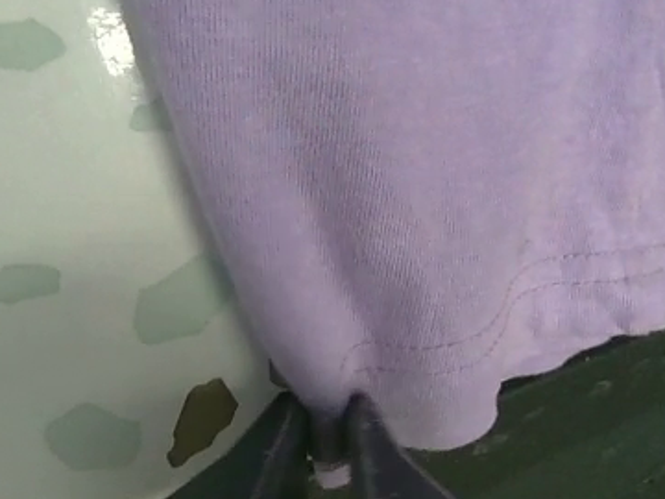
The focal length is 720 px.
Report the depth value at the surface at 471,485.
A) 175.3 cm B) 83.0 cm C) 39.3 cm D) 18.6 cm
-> D
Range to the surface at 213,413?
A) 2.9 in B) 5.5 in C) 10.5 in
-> B
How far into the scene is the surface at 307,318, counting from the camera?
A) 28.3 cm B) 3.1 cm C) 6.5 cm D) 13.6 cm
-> D
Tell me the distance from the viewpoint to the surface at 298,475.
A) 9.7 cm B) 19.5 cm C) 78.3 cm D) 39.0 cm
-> A
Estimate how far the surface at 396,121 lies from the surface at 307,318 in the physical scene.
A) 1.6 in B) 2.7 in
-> A
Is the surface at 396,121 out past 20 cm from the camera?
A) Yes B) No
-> B
